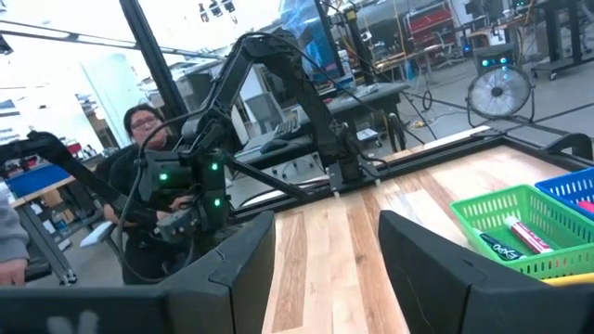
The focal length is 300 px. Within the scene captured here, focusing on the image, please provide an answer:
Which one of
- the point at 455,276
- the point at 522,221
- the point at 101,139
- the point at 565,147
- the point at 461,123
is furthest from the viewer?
the point at 101,139

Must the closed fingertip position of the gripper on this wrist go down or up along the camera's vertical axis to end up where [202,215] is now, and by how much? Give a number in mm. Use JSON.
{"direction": "down", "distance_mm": 57}

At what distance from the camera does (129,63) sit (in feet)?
12.317

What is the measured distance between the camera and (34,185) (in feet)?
9.231

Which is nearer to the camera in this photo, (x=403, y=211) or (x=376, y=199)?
(x=403, y=211)

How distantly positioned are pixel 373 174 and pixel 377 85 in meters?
0.768

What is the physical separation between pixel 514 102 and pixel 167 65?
11.337ft

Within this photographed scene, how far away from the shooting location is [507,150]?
674 mm

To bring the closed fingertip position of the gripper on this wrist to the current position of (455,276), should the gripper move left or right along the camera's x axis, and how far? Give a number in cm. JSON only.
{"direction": "right", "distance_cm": 2.2}

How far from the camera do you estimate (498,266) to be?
6.4 centimetres

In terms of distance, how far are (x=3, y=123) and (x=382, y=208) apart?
15.350ft

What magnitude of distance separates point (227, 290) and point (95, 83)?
417.0cm

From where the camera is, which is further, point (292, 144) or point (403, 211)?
point (292, 144)

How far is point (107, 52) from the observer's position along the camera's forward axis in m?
3.542

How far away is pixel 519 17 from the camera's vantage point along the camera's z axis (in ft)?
12.178

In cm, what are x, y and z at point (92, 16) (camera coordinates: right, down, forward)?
(-224.3, -166.2, 325.0)

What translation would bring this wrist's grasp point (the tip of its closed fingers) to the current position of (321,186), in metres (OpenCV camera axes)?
(0.053, 0.029, 0.720)

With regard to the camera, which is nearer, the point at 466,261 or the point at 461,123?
the point at 466,261

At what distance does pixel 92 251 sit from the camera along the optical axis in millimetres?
3446

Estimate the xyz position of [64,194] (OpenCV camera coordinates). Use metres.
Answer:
(-2.697, 0.296, 3.443)

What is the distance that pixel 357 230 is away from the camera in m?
0.584

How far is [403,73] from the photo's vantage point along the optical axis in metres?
4.562

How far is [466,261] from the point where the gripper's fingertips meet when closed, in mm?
50

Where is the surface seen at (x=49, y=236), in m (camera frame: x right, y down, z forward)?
(-2.413, 0.654, 2.895)

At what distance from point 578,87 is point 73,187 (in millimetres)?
5844

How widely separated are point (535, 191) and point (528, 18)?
4.530m

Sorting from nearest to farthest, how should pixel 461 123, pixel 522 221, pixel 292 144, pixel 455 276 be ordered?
pixel 455 276
pixel 522 221
pixel 292 144
pixel 461 123
